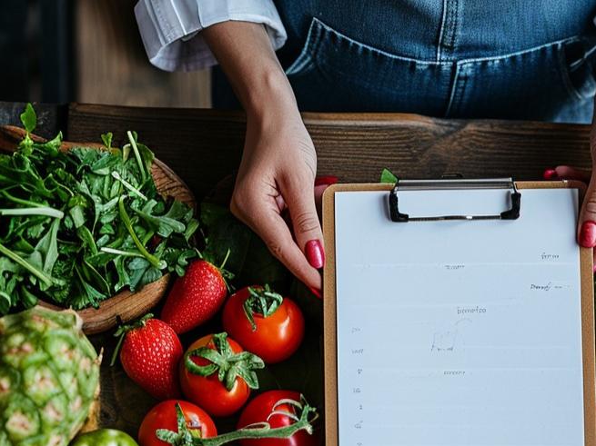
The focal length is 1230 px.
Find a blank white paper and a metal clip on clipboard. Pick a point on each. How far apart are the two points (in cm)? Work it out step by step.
Blank white paper: pixel (461, 372), depth ≈ 97.1 cm
Metal clip on clipboard: pixel (459, 186), depth ≈ 96.5 cm
Gap across the image ≈ 14.6 cm
Depth gap = 97.1 - 96.5 = 0.6 cm
Total distance = √(gap across the image² + depth gap²) = √(14.6² + 0.6²) = 14.6 cm
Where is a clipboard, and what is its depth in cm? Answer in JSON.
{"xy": [331, 398], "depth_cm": 97.1}
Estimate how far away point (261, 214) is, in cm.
97.1
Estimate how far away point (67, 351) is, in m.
0.935
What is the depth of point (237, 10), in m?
0.998
